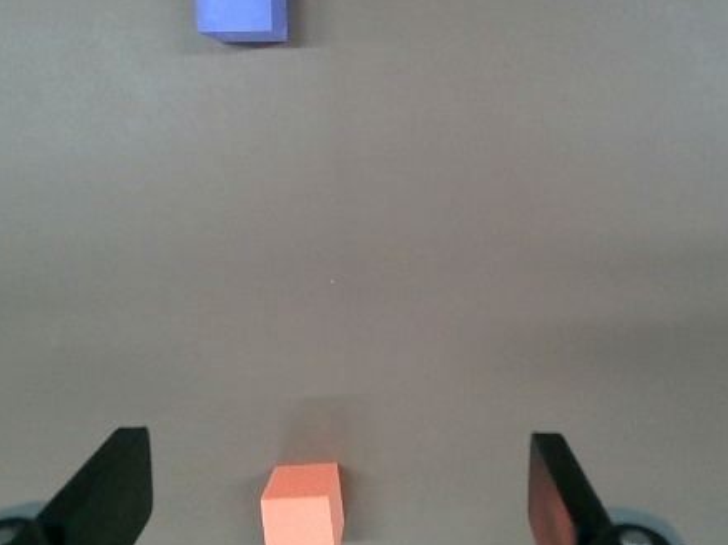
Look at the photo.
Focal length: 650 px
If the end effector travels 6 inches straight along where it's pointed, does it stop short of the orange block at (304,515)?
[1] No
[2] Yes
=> [2] Yes
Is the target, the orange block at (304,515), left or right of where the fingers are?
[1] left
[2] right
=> [1] left
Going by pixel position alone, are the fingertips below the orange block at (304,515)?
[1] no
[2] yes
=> [1] no
